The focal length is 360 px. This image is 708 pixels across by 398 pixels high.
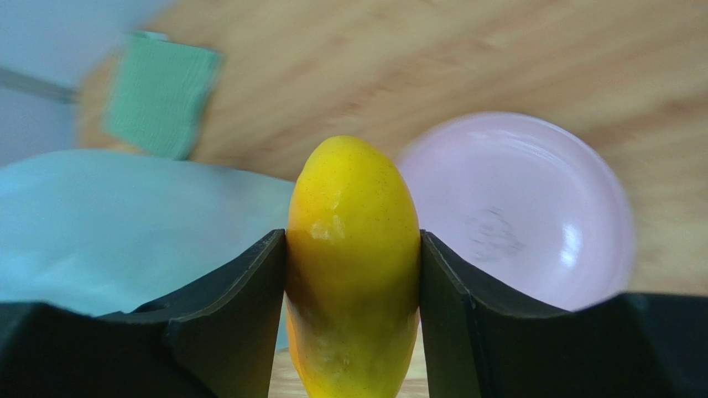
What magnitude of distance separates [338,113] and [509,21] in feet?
0.662

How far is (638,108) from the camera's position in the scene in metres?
0.278

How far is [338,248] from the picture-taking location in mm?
112

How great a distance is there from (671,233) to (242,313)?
1.026 ft

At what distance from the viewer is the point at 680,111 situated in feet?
0.869

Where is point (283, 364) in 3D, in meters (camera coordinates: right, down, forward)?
(-0.079, 0.200, 0.425)

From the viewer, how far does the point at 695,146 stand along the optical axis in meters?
0.258

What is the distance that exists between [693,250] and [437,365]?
0.267 m

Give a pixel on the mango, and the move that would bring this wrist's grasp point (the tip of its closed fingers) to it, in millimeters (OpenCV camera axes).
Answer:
(353, 266), offset (2, 4, -38)

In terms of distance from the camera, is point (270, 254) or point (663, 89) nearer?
point (270, 254)

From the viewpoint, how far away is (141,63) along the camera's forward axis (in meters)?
0.673

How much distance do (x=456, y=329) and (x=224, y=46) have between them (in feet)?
1.960

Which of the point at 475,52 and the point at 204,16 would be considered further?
the point at 204,16

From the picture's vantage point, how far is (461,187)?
339 millimetres

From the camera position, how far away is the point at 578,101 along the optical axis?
0.300 metres

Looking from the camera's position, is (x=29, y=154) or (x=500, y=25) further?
(x=29, y=154)

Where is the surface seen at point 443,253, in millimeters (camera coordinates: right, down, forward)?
(29, 17, 111)

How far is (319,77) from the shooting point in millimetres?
453
